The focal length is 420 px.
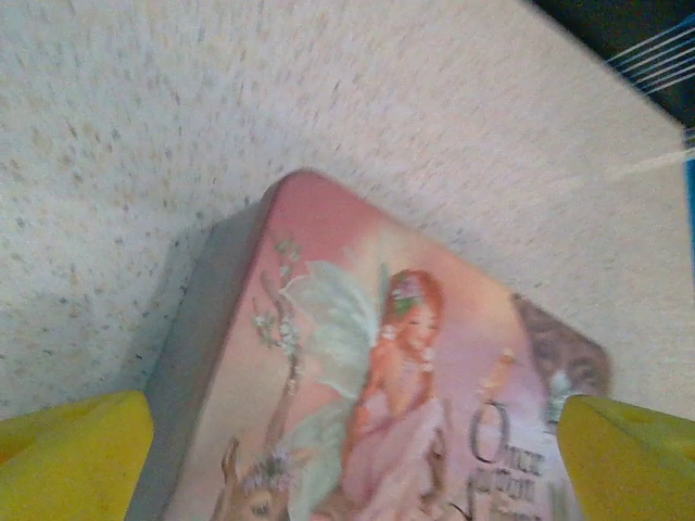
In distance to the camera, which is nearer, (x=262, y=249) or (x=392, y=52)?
(x=262, y=249)

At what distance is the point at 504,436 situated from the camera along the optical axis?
0.199m

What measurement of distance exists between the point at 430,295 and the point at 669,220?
0.569 metres

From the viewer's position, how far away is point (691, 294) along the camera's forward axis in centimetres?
58.7

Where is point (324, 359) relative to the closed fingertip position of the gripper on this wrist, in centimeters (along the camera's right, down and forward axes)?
(-0.9, 0.0, 5.4)

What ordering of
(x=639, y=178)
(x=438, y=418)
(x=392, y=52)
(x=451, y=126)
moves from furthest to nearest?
(x=639, y=178), (x=451, y=126), (x=392, y=52), (x=438, y=418)

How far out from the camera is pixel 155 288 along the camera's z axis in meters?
0.199

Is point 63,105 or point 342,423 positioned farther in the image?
point 63,105

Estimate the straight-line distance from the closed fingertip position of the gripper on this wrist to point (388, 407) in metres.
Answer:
0.073

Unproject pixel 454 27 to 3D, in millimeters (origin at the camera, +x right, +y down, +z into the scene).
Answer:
(90, -195, 352)

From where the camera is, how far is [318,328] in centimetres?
14.8

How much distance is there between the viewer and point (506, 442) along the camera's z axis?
19.9cm

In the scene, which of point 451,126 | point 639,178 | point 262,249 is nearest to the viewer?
point 262,249

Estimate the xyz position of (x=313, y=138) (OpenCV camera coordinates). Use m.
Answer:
(-0.021, -0.074, 0.259)

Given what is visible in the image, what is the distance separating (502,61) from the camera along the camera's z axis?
1.267 ft

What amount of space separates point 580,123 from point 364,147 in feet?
1.021

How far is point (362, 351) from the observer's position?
15.7 cm

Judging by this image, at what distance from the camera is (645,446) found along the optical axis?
0.067m

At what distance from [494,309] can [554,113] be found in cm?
31.8

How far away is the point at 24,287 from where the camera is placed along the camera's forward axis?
171mm

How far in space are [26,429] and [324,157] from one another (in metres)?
0.215

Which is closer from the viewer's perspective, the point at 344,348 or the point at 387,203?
the point at 344,348

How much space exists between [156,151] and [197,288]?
73 mm

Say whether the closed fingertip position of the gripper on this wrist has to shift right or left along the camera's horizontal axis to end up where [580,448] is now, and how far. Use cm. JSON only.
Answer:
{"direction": "right", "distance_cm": 4.6}

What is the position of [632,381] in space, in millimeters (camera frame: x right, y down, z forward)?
(312, 133, 458)

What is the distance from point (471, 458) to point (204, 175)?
187 mm

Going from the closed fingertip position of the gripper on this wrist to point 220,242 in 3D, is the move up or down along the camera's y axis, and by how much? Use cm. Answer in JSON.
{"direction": "up", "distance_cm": 4.2}
